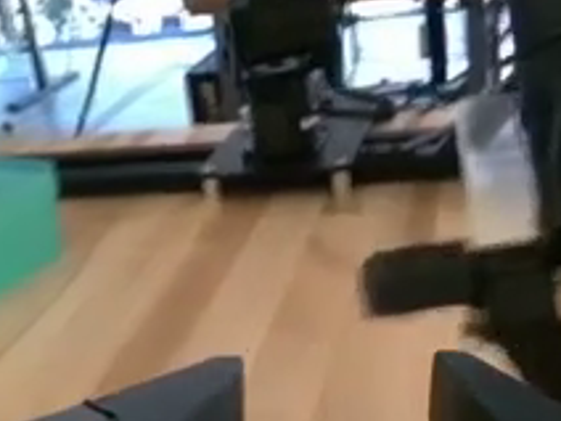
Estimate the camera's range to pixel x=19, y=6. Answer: about 429cm
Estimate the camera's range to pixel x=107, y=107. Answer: about 401cm
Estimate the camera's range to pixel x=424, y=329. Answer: about 47cm
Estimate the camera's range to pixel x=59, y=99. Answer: about 432cm
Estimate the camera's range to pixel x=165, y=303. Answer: about 54cm
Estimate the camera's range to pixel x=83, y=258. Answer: about 62cm
